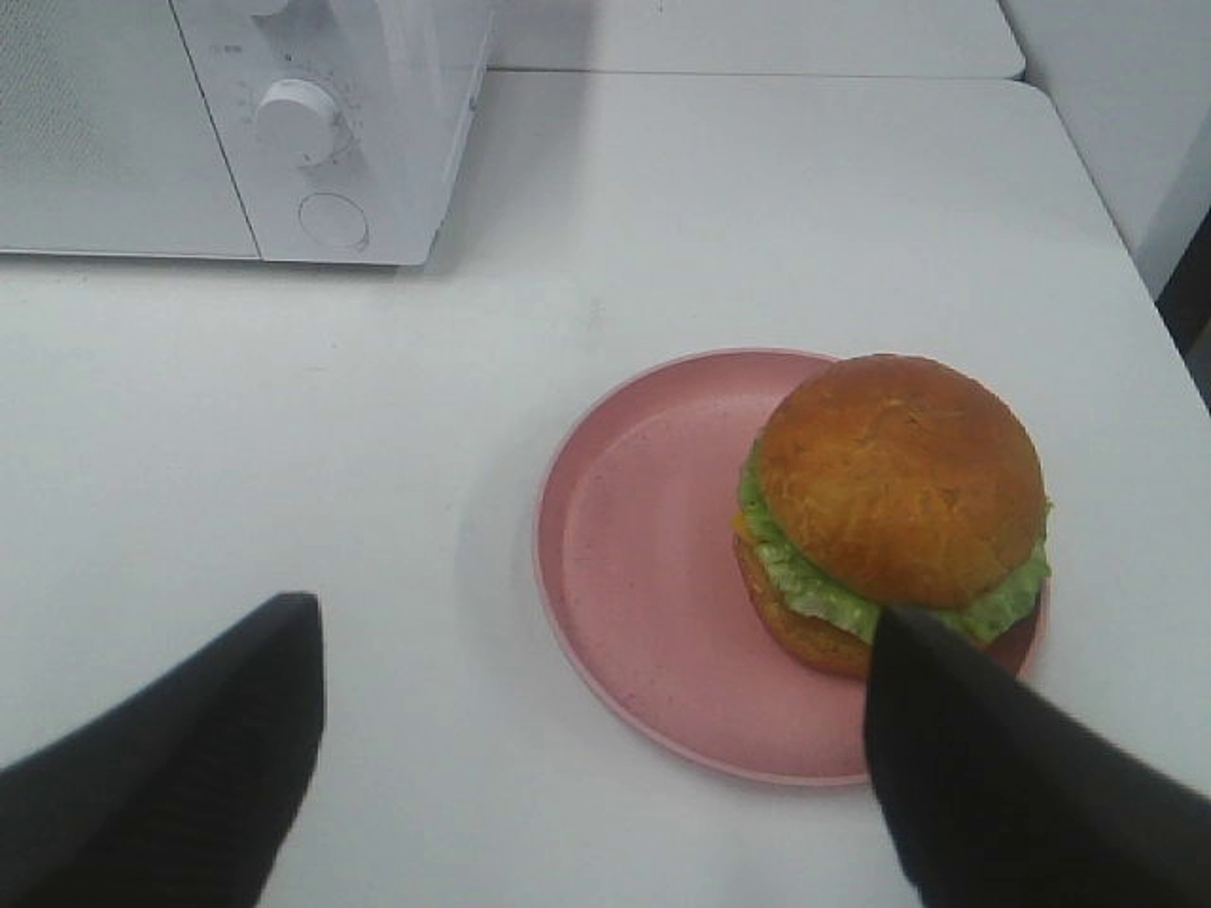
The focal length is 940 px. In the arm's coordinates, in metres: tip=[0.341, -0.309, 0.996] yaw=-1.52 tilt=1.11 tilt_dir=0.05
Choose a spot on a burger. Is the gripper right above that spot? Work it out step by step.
Burger: pixel (892, 502)
Where the gripper would land: below the image
Offset right in the image: about 0.097 m
Offset up in the image: about 0.133 m
Image right, in the arm's axes = (cos(yaw), sin(yaw)) = (cos(-1.52), sin(-1.52)) = (0.051, -0.999)
Image up, in the arm's axes = (-sin(yaw), cos(yaw)) = (0.999, 0.051)
Move = offset right * image right + offset up * image up = 0.097 * (0.051, -0.999) + 0.133 * (0.999, 0.051) = (0.138, -0.090) m
Goal = tip + move = (0.341, -0.309) + (0.138, -0.090) = (0.479, -0.399) m
Length of the move = sqrt(0.138^2 + (-0.090)^2) = 0.165 m
Lined up (within 0.02 m)? 0.165 >= 0.02, so no
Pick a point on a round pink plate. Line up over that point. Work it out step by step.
Round pink plate: pixel (636, 549)
Where the gripper would land: below the image
Offset right in the image: about 0.017 m
Offset up in the image: about 0.178 m
Image right, in the arm's axes = (cos(yaw), sin(yaw)) = (cos(-1.52), sin(-1.52)) = (0.051, -0.999)
Image up, in the arm's axes = (-sin(yaw), cos(yaw)) = (0.999, 0.051)
Move = offset right * image right + offset up * image up = 0.017 * (0.051, -0.999) + 0.178 * (0.999, 0.051) = (0.179, -0.008) m
Goal = tip + move = (0.341, -0.309) + (0.179, -0.008) = (0.520, -0.317) m
Length of the move = sqrt(0.179^2 + (-0.008)^2) = 0.179 m
Lined up before moving (within 0.02 m)? 0.179 >= 0.02, so no
